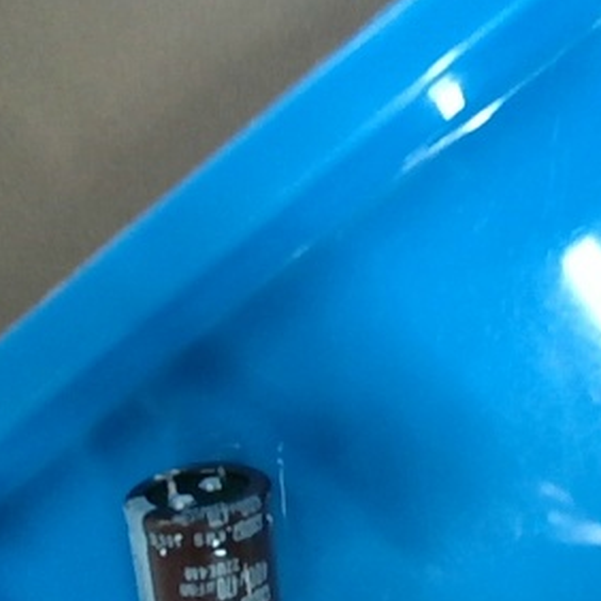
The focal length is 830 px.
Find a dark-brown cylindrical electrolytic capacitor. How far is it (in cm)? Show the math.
Location: (197, 516)
Edge pixels: (142, 597), (276, 585)
Apparent span = √((276 - 142)² + (597 - 585)²) = 135 px
Actual span ≈ 2.7 cm
Depth = focal length · actual span / apparent span = 830 · 2.7 / 135 = 16.6 cm
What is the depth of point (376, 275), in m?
0.173
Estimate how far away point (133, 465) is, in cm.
18.5
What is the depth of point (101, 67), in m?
0.166
